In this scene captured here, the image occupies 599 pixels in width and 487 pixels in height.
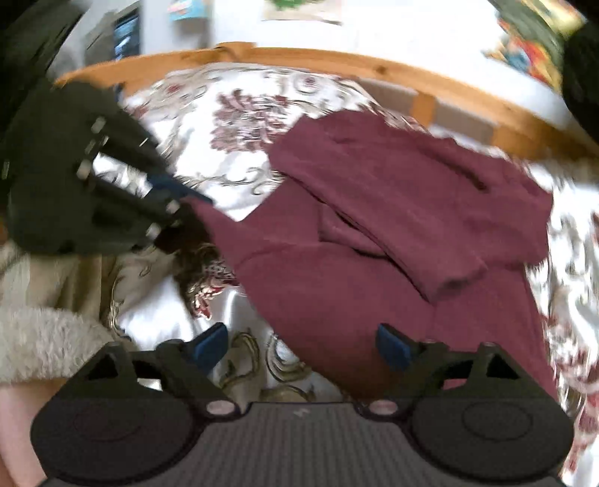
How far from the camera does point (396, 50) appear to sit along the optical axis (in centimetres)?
48.8

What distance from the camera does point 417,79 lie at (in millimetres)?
458

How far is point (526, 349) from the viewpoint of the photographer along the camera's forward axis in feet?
0.63

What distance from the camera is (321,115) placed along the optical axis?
0.49 meters

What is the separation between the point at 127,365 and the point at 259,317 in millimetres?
143

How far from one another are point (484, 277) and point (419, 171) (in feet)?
0.65

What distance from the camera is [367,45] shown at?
0.51 meters

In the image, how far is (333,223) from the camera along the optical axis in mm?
303

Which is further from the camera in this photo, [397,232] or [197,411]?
[397,232]

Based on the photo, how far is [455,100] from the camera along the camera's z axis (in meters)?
0.44

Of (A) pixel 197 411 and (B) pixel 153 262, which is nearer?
(A) pixel 197 411

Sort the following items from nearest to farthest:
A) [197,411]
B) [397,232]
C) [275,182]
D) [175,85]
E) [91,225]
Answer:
1. [197,411]
2. [91,225]
3. [397,232]
4. [275,182]
5. [175,85]

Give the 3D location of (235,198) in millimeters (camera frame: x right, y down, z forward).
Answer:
(-88, -83, 353)

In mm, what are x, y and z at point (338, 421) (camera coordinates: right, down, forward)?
(8, 34, 52)

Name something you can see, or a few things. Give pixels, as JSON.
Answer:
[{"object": "fuzzy cream sleeve", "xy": [40, 337]}]

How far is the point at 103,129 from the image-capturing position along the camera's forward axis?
121 mm

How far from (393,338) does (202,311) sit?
0.15m

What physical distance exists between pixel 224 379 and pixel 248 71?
580 mm
